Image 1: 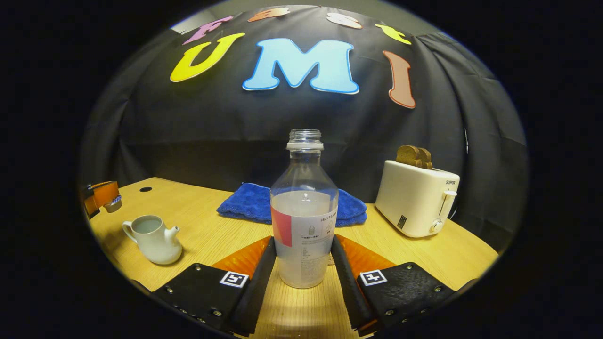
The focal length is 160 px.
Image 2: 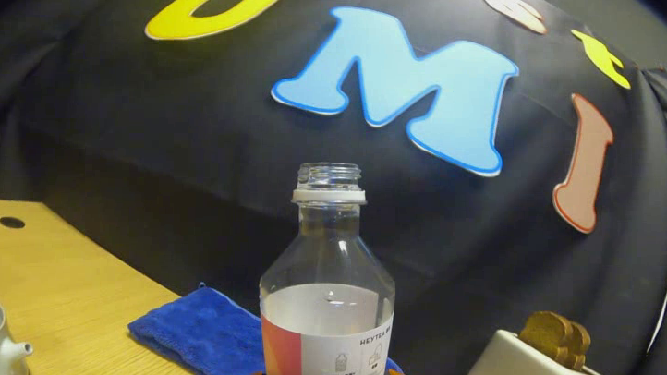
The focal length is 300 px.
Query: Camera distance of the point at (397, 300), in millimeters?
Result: approx. 362 mm
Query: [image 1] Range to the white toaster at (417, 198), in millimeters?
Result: approx. 225 mm
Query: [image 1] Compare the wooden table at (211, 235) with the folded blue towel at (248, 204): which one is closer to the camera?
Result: the wooden table
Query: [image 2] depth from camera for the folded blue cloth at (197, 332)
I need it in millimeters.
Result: approx. 265 mm
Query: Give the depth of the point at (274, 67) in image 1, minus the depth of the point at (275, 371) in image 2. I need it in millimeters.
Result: 259 mm
